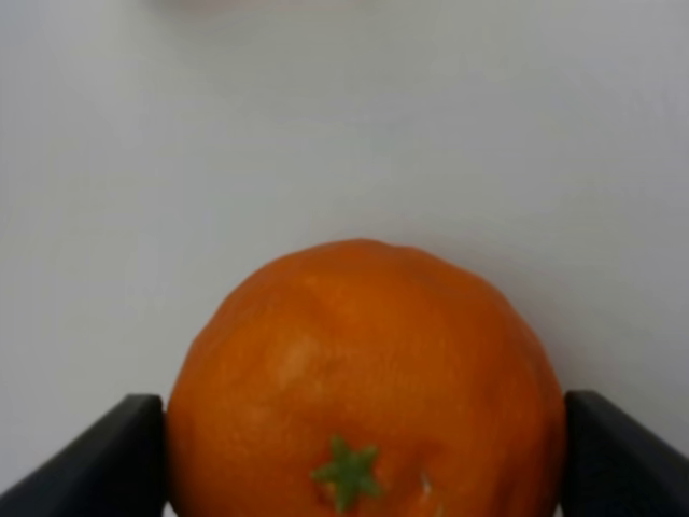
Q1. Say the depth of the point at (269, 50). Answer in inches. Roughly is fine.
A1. 6 inches

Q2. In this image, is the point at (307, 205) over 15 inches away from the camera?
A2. nope

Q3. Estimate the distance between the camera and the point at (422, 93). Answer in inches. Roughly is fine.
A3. 6 inches

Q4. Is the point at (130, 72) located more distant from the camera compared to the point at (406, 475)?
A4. yep

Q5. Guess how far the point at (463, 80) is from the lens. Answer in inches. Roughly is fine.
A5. 6 inches

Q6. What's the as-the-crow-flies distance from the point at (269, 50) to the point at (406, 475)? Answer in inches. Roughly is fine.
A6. 4 inches

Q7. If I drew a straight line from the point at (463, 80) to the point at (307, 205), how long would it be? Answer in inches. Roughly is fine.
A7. 2 inches

